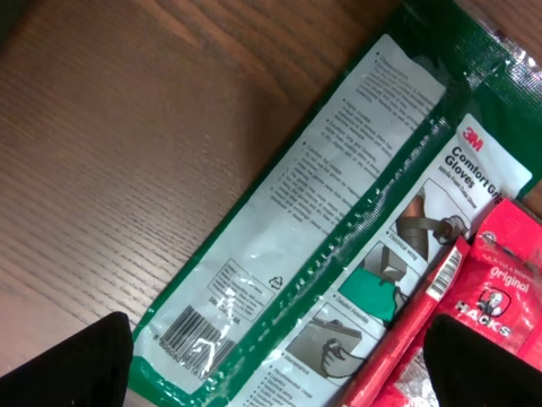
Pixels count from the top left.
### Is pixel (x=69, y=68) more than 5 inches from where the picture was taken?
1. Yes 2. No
1

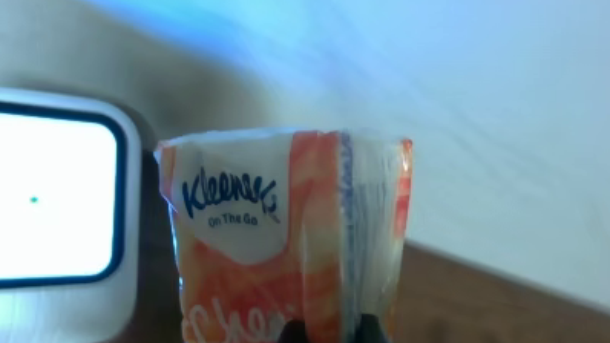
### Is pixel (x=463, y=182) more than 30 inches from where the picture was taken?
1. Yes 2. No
2

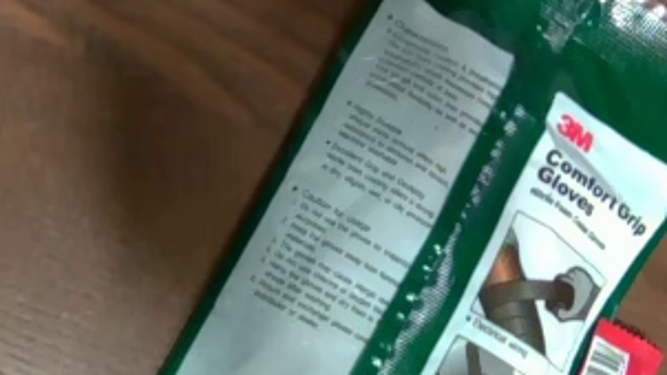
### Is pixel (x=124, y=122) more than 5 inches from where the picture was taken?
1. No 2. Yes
2

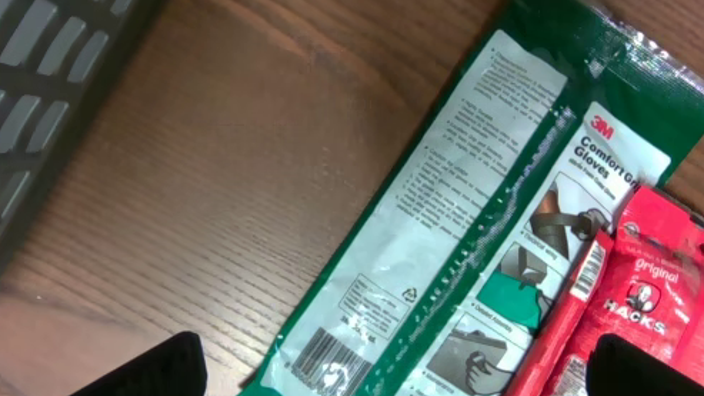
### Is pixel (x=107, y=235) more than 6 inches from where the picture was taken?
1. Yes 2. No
1

